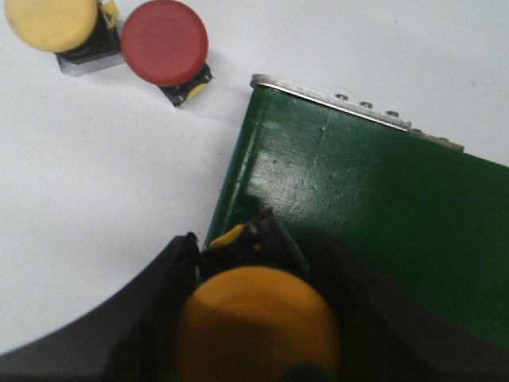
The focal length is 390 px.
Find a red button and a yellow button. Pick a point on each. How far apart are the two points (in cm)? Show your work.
Red button: pixel (163, 41), depth ≈ 17.5 cm
Yellow button: pixel (52, 25), depth ≈ 17.1 cm
Difference across the image ≈ 4.8 cm
Depth difference = 17.5 − 17.1 = 0.4 cm
Straight-line distance = √(difference across the image² + depth difference²) = √(4.8² + 0.4²) = 4.8 cm
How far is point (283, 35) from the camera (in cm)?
25.7
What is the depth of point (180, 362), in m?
0.094
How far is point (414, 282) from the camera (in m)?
0.199
